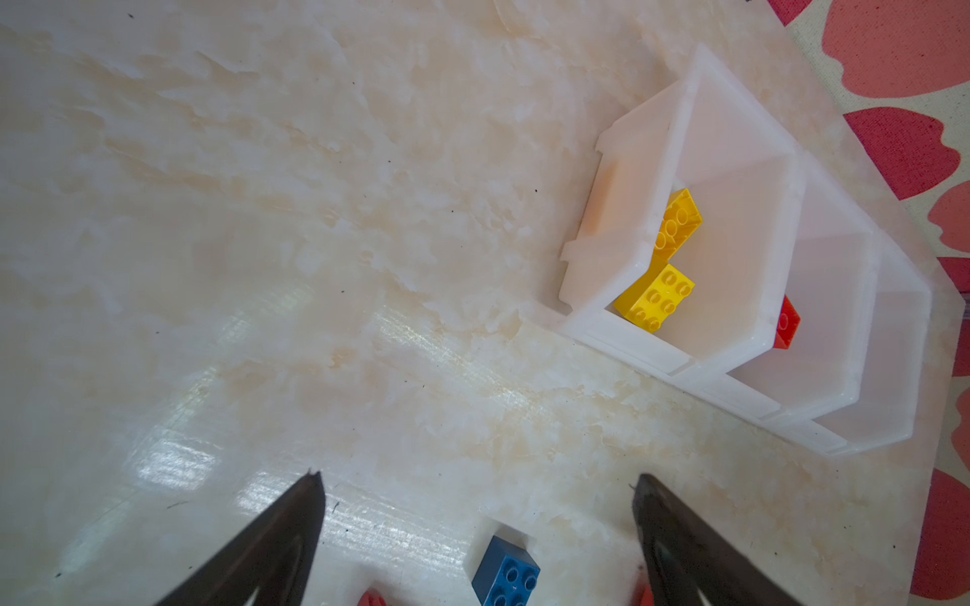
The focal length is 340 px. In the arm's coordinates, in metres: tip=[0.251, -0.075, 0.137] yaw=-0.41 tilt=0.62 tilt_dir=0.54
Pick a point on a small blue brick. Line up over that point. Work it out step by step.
Small blue brick: pixel (503, 584)
Going straight down, the gripper lands at: (397, 389)
Error right in the image ≈ 0.064 m
Error up in the image ≈ -0.119 m
Image right, in the arm's axes = (cos(yaw), sin(yaw)) = (cos(-0.41), sin(-0.41)) = (0.917, -0.399)
Image up, in the arm's axes = (-sin(yaw), cos(yaw)) = (0.399, 0.917)
Move = error right * image right + error up * image up = 0.064 * (0.917, -0.399) + (-0.119) * (0.399, 0.917) = (0.011, -0.135) m
Target = tip + move = (0.251, -0.075) + (0.011, -0.135) = (0.262, -0.210) m
Length of the move = sqrt(0.011^2 + (-0.135)^2) = 0.135 m
Lined up to begin with (within 0.02 m)? 0.135 >= 0.02, so no
